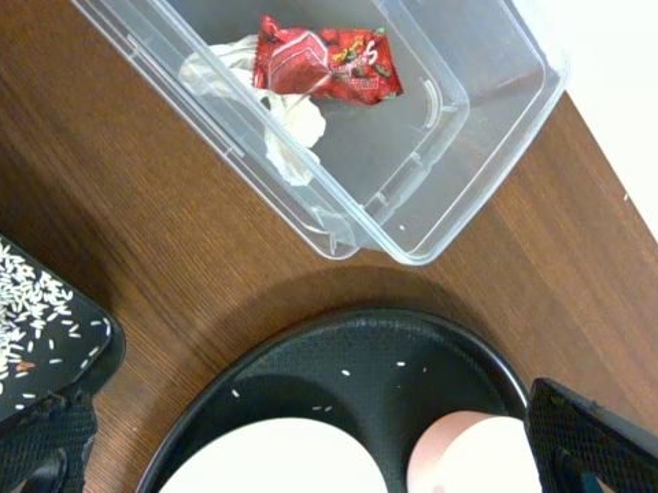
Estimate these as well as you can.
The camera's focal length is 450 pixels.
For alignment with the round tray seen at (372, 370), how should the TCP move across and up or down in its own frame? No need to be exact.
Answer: right 5 centimeters / down 17 centimeters
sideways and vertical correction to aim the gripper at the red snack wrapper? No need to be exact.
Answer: right 1 centimeter, up 5 centimeters
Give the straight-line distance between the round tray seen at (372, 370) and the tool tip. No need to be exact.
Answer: 27 centimeters
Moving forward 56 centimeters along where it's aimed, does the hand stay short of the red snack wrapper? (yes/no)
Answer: no
